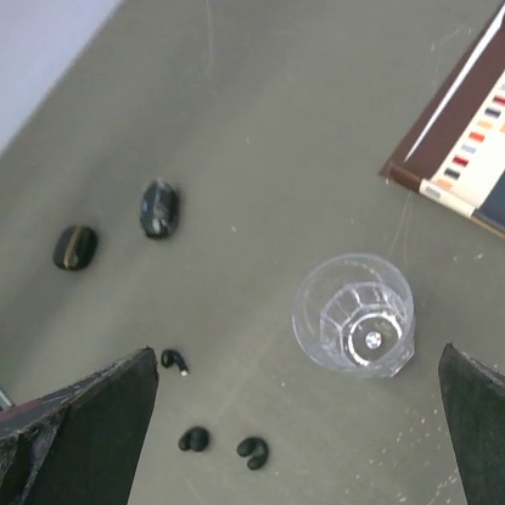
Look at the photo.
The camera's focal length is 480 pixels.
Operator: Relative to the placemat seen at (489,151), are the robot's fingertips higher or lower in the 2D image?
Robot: lower
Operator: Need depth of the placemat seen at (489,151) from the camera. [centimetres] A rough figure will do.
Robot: about 42 cm
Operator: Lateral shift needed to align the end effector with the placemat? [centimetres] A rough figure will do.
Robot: right 16 cm
